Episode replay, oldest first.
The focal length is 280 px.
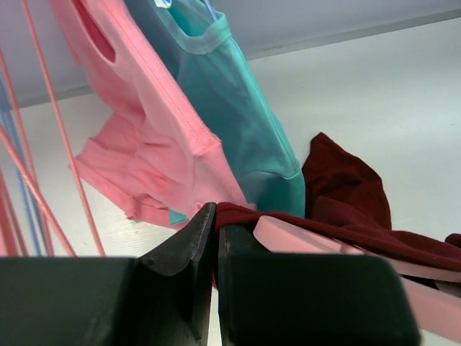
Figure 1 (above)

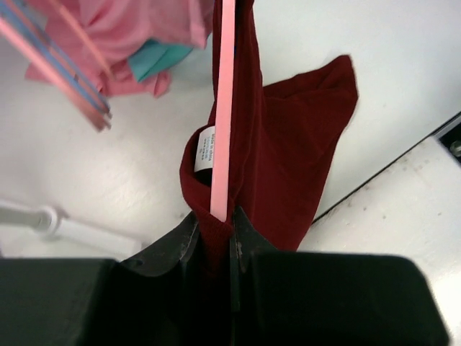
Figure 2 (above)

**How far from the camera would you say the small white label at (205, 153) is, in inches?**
5.6

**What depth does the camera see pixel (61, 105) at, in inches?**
21.2

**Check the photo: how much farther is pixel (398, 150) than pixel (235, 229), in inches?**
16.4

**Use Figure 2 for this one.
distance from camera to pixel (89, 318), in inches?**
1.3

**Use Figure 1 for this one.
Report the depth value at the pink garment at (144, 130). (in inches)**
19.5

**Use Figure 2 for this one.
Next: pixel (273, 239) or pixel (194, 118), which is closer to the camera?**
pixel (273, 239)

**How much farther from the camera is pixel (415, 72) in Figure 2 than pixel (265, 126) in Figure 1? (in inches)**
12.9

